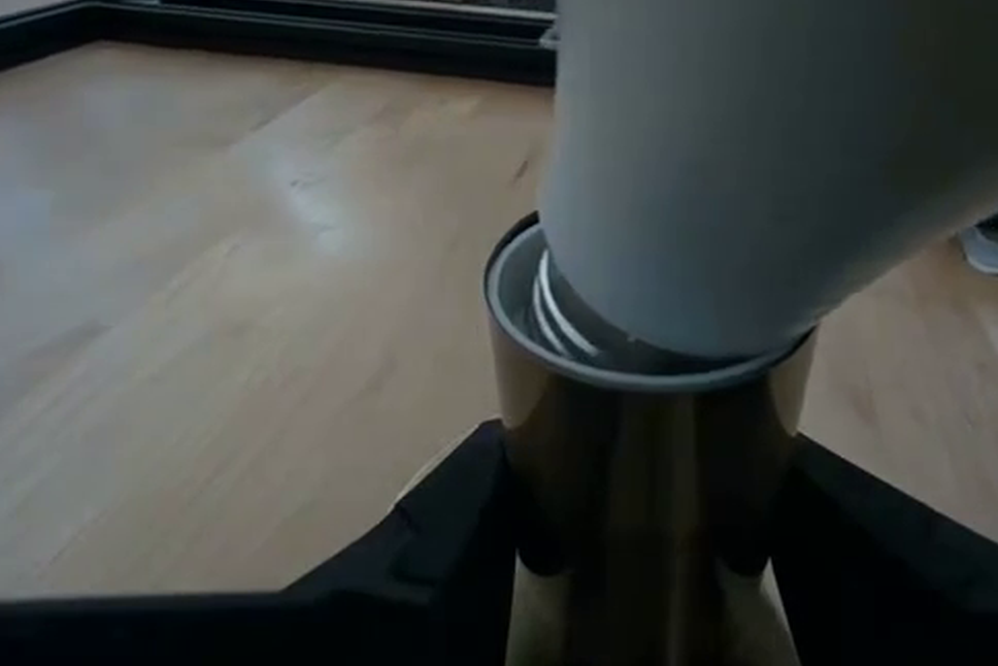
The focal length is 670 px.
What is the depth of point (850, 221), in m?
0.052
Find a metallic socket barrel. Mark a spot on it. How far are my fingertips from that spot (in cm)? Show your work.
Where the fingertips would meet: pixel (644, 455), depth ~ 11.0 cm
Metallic socket barrel: pixel (648, 454), depth ~ 7.2 cm
Ahead = object depth - fingertip depth = 7.2 - 11.0 = -3.8 cm
Right of the fingertips ~ -0.3 cm
Down from the fingertips ~ -0.7 cm
Straight-line distance = sqrt(ahead**2 + right**2 + down**2) = sqrt((-3.8)**2 + (-0.3)**2 + (-0.7)**2) = 3.9 cm
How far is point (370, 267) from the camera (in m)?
0.219
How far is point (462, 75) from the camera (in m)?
0.377
